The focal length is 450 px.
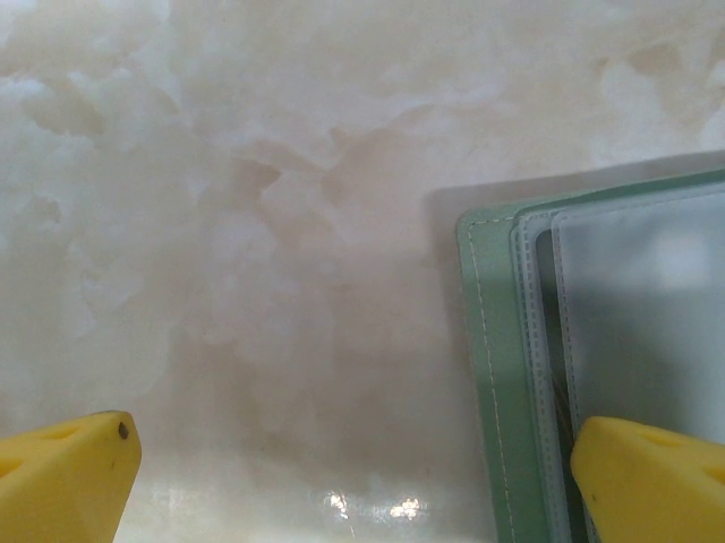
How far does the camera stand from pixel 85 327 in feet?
0.422

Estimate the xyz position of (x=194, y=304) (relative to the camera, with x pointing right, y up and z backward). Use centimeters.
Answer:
(-4.4, -0.8, -12.1)

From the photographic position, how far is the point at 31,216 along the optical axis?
0.435 feet

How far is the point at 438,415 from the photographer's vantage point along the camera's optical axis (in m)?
0.108

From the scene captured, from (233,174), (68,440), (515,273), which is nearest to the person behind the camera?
(68,440)

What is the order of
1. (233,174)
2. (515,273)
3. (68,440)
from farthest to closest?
(233,174), (515,273), (68,440)

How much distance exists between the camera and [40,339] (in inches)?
5.19

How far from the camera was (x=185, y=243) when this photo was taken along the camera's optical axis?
12.2cm

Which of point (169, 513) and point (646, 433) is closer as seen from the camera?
point (646, 433)

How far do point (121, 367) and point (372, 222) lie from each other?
8.2cm

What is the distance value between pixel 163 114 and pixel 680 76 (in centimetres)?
12.7

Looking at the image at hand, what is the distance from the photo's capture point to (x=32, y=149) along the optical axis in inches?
5.21

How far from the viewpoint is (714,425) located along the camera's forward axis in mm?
92

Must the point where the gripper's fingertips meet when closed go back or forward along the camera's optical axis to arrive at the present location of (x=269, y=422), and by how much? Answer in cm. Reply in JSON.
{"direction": "forward", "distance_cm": 2.3}

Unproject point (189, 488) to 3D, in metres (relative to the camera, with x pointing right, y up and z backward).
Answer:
(-0.045, -0.059, -0.122)

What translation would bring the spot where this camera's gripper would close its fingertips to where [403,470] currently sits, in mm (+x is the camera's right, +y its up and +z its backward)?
(11, -14, -16)

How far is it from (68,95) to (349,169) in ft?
0.291

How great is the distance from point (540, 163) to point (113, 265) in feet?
0.383

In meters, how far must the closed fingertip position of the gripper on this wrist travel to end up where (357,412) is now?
0.018

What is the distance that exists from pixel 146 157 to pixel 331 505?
0.106m

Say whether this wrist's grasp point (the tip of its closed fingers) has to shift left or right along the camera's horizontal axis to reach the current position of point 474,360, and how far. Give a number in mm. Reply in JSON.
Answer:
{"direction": "right", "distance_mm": 27}

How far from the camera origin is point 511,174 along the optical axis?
104 mm

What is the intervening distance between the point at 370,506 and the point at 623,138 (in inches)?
4.16

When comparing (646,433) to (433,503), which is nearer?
(646,433)

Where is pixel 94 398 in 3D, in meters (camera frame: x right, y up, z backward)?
(-0.075, -0.036, -0.128)

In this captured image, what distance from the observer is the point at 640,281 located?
9.3 cm

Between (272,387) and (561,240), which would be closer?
(561,240)
